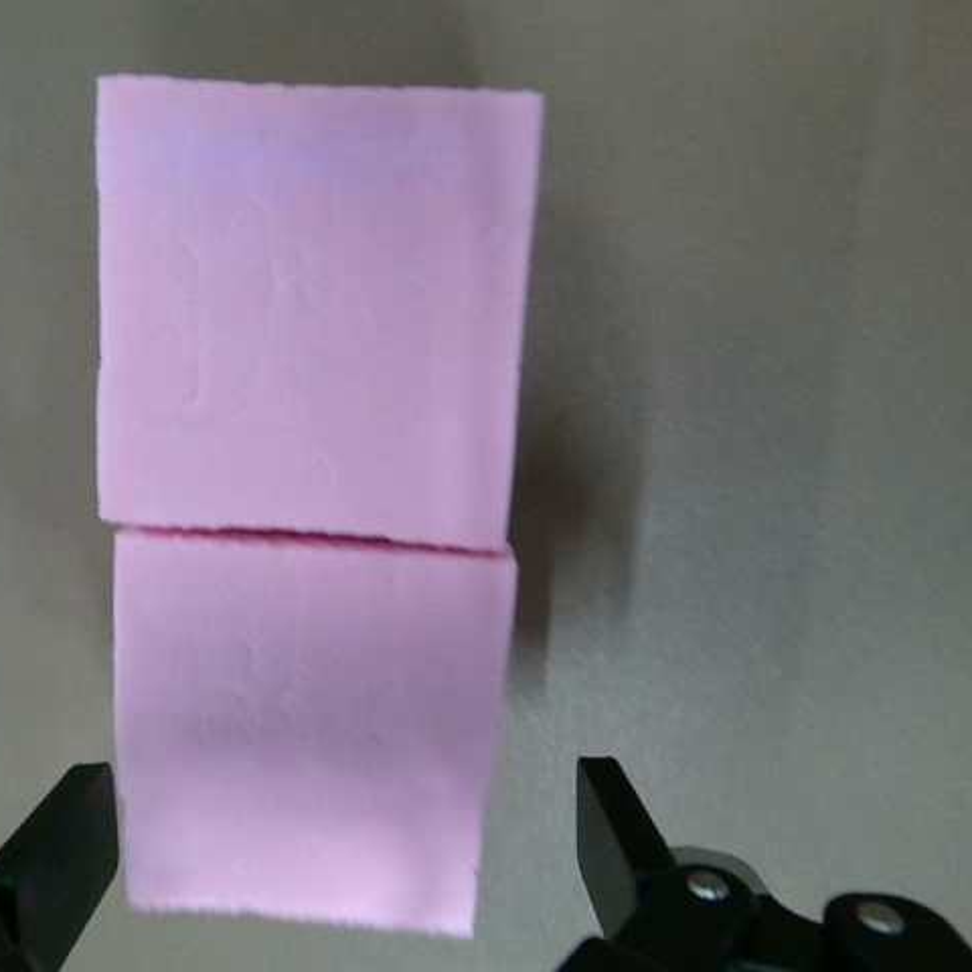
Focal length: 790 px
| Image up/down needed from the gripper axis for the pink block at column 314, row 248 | Up. |
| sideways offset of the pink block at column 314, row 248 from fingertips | Left 0.1 centimetres. |
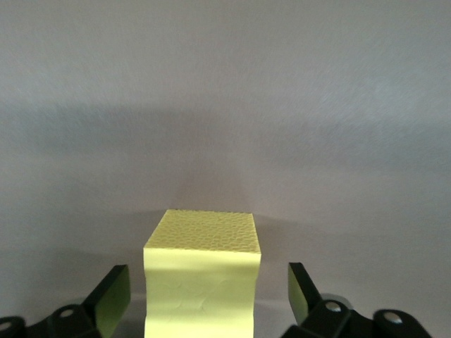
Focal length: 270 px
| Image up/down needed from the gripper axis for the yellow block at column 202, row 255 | Up. |
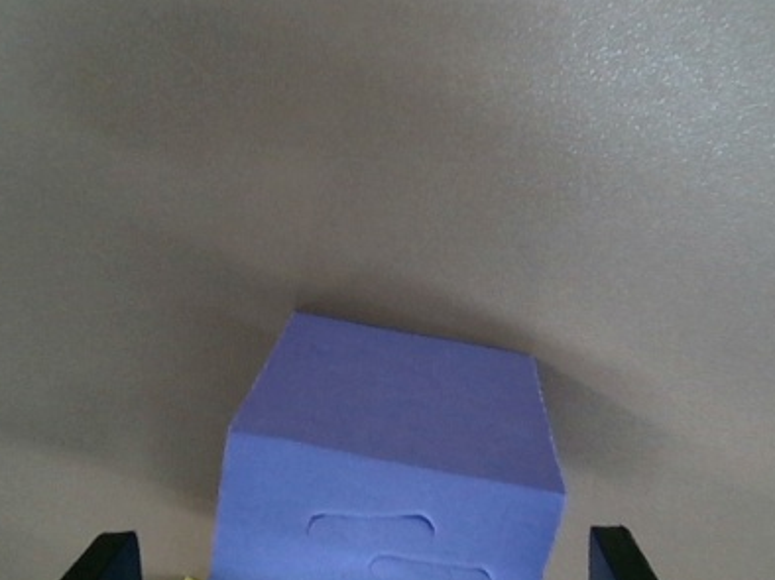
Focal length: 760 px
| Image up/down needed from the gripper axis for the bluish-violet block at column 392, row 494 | Up. |
